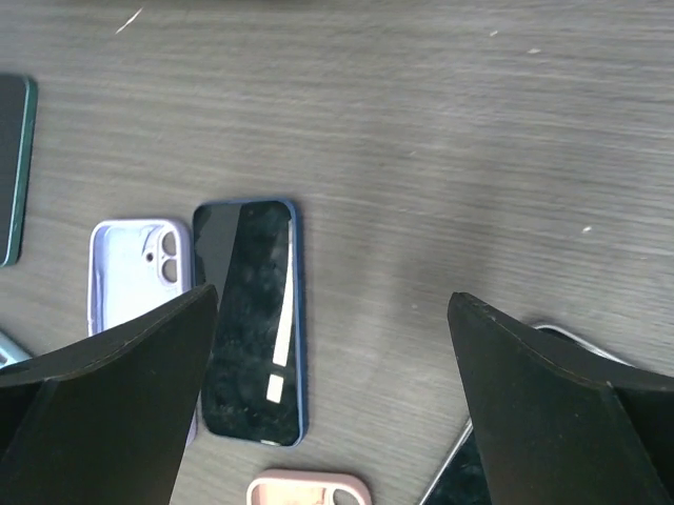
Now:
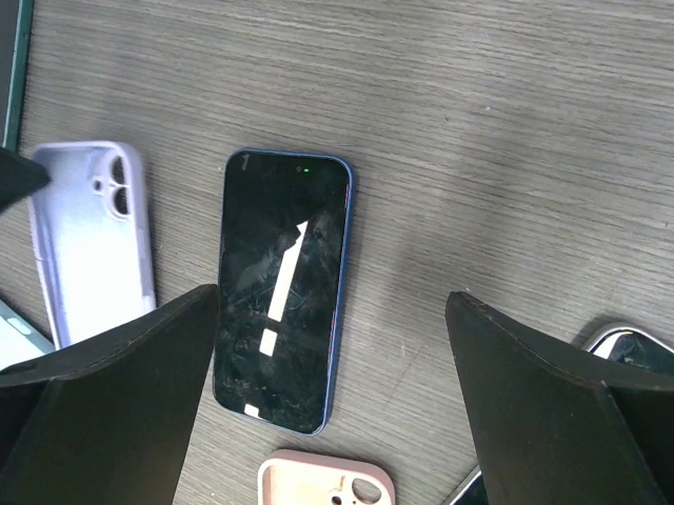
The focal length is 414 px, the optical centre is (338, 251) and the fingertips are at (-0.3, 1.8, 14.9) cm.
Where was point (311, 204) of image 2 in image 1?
[264, 240]
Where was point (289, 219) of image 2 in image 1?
[248, 255]
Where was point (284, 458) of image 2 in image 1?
[270, 476]
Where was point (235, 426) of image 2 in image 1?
[225, 453]
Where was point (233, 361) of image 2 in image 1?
[216, 389]
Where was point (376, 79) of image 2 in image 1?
[321, 137]
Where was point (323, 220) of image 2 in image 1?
[276, 252]
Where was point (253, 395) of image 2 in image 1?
[237, 418]
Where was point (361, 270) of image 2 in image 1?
[322, 298]
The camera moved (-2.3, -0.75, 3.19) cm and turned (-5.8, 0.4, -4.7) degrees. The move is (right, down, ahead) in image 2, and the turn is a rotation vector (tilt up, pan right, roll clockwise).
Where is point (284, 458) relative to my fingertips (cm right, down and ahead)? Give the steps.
In image 1: (270, 476)
Lens distortion: small
Corrected for the turn = (270, 476) rotated by (5.8, -0.4, 4.7) degrees = (255, 419)
Disparity in y = 419 − 458 = -39 px
Pixels from centre = 419 − 251 = 168 px
Depth = (focal length × move down − pixels from centre × move ahead) / disparity = (414 × (-0.75) − 168 × 3.19) / (-39) = (-310.5 − 535.92) / (-39) = -846.42 / (-39) = 21.7 cm
Right of the camera = (x − centre x) × depth / focal length = (284 − 338) × 21.7 / 414 = -2.8 cm
Down from the camera = (y − centre y) × depth / focal length = (458 − 251) × 21.7 / 414 = 10.8 cm
Offset = (right, down, depth) − fingertips = (-2.8, 10.8, 21.7) − (-0.3, 1.8, 14.9) = (-2.5, 9.0, 6.8) cm
Would the fingertips close on that exact spot? no
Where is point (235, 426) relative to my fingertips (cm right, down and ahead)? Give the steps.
In image 1: (225, 453)
Lens distortion: small
Corrected for the turn = (225, 453) rotated by (5.8, -0.4, 4.7) degrees = (213, 394)
Disparity in y = 394 − 426 = -32 px
Pixels from centre = 394 − 251 = 143 px
Depth = (focal length × move down − pixels from centre × move ahead) / disparity = (414 × (-0.75) − 143 × 3.19) / (-32) = (-310.5 − 456.17) / (-32) = -766.67 / (-32) = 24.0 cm
Right of the camera = (x − centre x) × depth / focal length = (235 − 338) × 24.0 / 414 = -6.0 cm
Down from the camera = (y − centre y) × depth / focal length = (426 − 251) × 24.0 / 414 = 10.1 cm
Offset = (right, down, depth) − fingertips = (-6.0, 10.1, 24.0) − (-0.3, 1.8, 14.9) = (-5.7, 8.3, 9.1) cm
Would the fingertips close on that exact spot? no
